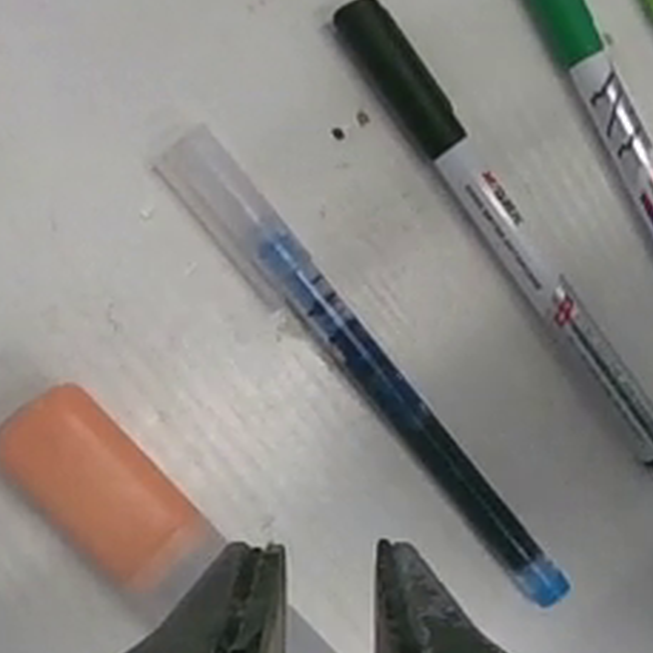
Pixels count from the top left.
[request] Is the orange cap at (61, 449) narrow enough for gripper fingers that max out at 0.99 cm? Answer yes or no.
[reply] no
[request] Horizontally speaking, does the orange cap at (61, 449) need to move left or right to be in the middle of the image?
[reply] right
